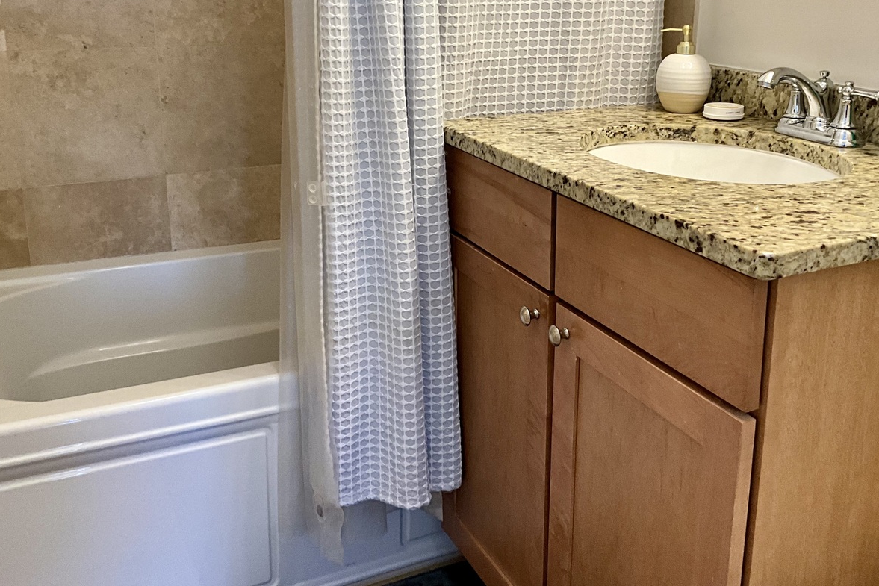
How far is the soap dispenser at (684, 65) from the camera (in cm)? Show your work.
Opposite edges: (686, 24), (685, 113)
True size: about 16.2 cm
Size in the image = sqrt((686 - 685)^2 + (113 - 24)^2) = 89 px
Focal length: about 900 px
Depth = focal length * true size / size in the image = 900 * 16.2 / 89 = 163.8 cm
